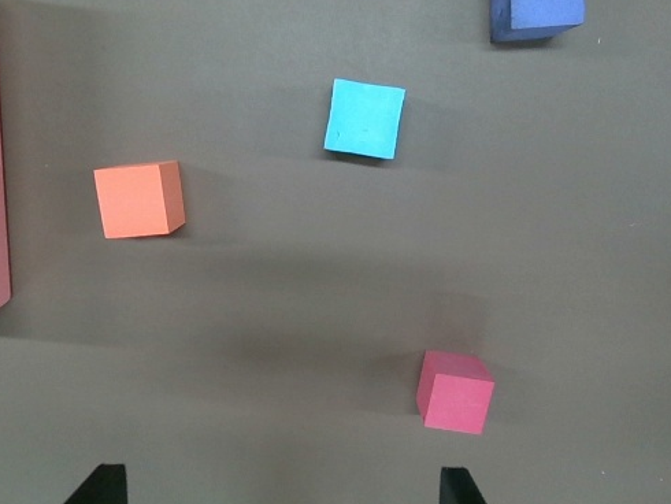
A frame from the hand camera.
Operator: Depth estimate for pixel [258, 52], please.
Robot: That's 50.1 cm.
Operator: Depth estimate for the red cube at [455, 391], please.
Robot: That's 51.3 cm.
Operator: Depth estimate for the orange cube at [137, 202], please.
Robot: That's 46.8 cm.
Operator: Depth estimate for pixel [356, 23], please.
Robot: That's 49.7 cm.
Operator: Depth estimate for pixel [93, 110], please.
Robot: That's 51.0 cm.
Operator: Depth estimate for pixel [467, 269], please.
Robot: That's 54.7 cm.
